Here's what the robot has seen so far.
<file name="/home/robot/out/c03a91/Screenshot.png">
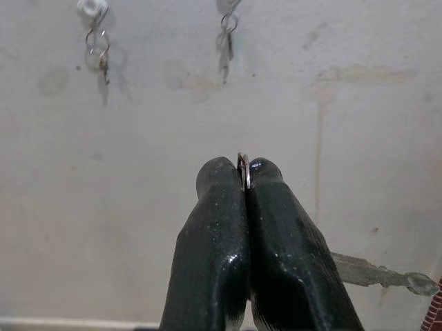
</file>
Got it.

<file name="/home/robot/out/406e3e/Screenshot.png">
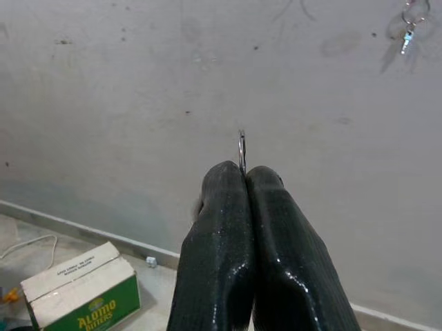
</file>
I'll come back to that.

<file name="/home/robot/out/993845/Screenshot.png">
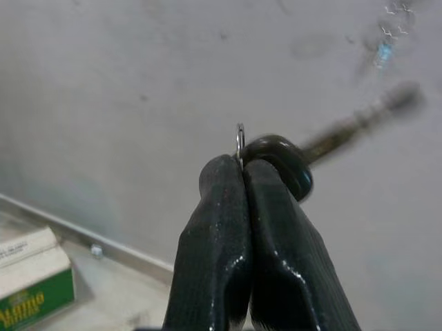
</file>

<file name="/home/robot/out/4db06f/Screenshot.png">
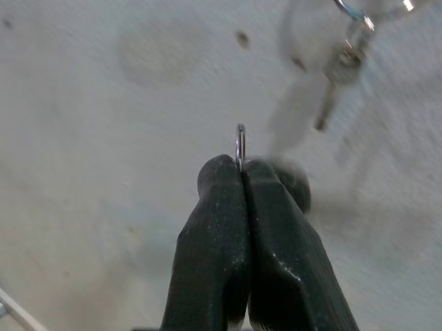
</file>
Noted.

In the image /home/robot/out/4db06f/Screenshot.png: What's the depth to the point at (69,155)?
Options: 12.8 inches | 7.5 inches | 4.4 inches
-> 12.8 inches
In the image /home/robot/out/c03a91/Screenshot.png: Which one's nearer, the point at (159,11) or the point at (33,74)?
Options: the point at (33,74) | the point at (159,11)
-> the point at (159,11)
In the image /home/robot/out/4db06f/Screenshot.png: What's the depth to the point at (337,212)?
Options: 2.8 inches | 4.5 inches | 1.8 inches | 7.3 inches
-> 7.3 inches
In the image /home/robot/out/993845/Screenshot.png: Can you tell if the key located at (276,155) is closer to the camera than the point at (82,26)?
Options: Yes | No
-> Yes
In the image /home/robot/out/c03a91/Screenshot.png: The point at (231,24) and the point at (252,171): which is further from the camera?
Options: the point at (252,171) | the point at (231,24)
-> the point at (231,24)
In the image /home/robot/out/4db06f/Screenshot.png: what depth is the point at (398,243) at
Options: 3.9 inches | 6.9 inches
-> 6.9 inches
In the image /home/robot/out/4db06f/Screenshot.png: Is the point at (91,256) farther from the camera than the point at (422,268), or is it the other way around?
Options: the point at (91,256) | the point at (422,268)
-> the point at (91,256)
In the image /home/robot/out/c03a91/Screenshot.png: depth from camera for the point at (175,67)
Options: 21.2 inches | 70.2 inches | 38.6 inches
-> 21.2 inches
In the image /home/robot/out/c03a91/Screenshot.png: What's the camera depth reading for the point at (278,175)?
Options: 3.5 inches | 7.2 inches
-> 3.5 inches
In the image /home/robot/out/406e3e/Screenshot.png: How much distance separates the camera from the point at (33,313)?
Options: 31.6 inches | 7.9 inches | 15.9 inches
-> 31.6 inches
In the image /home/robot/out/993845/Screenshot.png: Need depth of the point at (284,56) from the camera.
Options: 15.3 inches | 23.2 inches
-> 23.2 inches
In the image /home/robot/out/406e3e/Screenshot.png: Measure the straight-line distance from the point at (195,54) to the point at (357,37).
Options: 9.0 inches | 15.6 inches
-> 15.6 inches
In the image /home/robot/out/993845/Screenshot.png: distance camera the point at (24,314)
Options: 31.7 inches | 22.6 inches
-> 31.7 inches
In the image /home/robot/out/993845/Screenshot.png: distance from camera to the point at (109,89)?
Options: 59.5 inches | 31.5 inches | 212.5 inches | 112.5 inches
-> 31.5 inches
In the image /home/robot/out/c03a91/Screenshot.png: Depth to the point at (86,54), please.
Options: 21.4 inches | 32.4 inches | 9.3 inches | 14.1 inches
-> 21.4 inches
